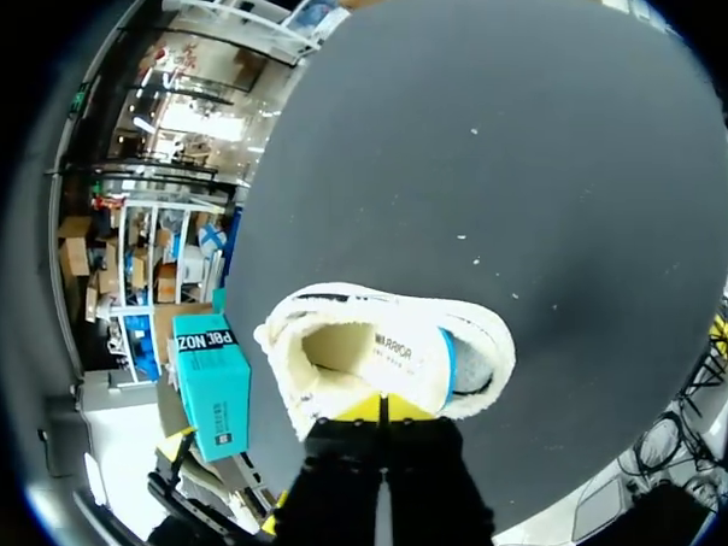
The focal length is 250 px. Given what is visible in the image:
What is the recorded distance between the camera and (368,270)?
249 mm

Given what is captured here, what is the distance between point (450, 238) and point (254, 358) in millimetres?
425

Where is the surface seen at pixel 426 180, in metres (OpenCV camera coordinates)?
(0.053, -0.083, 0.209)

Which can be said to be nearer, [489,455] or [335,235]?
[489,455]

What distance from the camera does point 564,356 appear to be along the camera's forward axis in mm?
124

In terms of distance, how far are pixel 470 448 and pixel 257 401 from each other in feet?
1.46

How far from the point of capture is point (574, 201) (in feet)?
0.41

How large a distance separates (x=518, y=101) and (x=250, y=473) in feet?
7.79

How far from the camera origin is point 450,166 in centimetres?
19.4

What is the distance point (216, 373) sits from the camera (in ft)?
1.34

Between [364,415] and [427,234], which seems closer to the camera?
[364,415]

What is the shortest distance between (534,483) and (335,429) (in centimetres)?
19.2

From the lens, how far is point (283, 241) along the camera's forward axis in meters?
0.37

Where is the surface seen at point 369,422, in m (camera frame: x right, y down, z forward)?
(0.001, 0.055, 0.082)

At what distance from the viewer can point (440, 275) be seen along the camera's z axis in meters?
0.20

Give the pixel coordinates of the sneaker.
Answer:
[388,351]

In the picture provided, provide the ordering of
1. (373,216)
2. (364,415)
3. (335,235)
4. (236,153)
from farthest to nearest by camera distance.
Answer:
1. (236,153)
2. (335,235)
3. (373,216)
4. (364,415)

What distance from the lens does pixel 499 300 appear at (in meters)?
0.16
